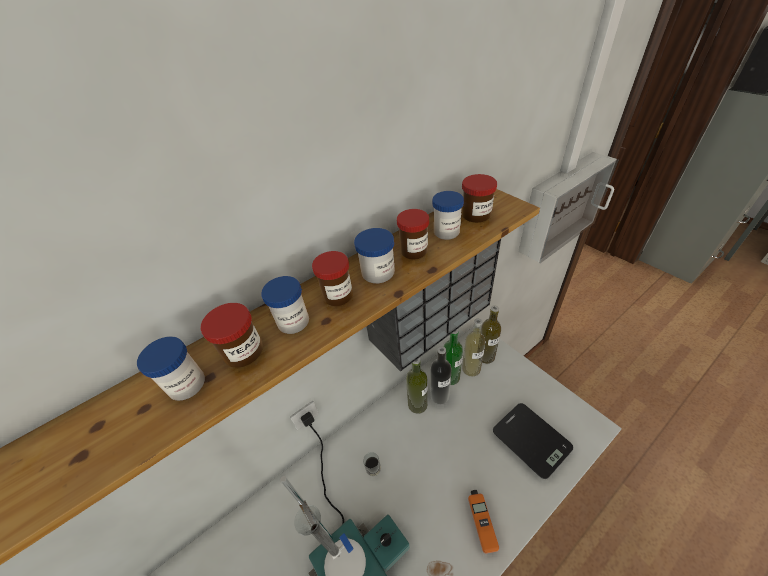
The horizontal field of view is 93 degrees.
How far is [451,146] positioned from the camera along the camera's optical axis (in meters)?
0.954

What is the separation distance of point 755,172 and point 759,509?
190.6cm

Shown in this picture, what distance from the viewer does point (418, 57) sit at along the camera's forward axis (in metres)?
0.754

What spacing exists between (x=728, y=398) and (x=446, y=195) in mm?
2459

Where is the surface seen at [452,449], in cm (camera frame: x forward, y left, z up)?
(127.0, -23.8, -56.2)

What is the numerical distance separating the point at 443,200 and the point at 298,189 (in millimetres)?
353

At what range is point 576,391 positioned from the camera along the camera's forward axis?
2294 millimetres

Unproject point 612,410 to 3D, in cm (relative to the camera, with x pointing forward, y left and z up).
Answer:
(218.9, -137.1, -73.5)

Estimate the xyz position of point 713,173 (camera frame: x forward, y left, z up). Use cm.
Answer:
(240.8, -217.5, 75.6)

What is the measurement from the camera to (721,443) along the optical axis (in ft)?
6.584

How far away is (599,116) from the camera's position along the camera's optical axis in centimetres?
137.4

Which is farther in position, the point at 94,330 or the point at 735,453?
the point at 735,453

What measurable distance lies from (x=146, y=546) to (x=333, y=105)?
4.127ft

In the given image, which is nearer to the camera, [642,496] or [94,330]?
[94,330]

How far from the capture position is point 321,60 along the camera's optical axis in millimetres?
636

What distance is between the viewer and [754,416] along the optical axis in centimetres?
209.4

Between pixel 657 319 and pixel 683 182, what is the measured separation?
98.0cm

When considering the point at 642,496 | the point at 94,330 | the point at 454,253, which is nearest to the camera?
the point at 94,330

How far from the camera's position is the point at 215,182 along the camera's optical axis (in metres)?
0.631

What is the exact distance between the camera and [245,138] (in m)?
0.624

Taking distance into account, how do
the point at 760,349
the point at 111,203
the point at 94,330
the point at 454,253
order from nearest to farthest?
the point at 111,203 < the point at 94,330 < the point at 454,253 < the point at 760,349

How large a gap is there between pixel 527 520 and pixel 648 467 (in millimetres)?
1325

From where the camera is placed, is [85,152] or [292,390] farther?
[292,390]
